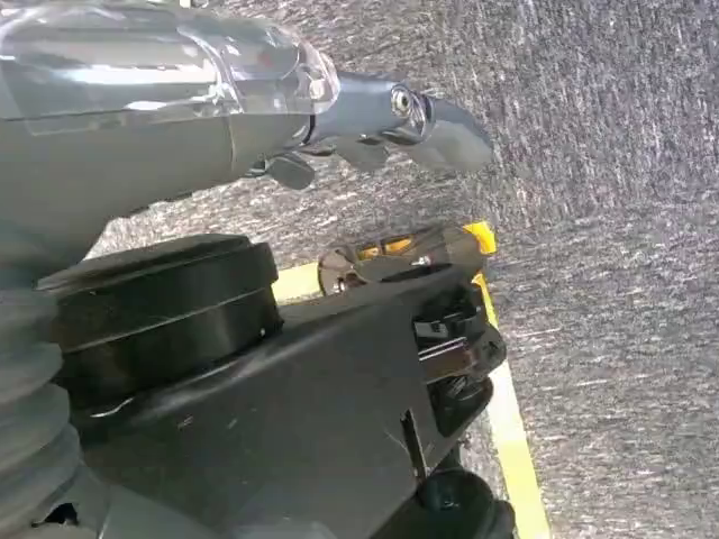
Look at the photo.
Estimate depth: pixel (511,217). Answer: 384 millimetres.
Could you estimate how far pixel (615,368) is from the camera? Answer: 377 millimetres.
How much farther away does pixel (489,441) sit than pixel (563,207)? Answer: 62 millimetres.
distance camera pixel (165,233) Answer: 514 millimetres.
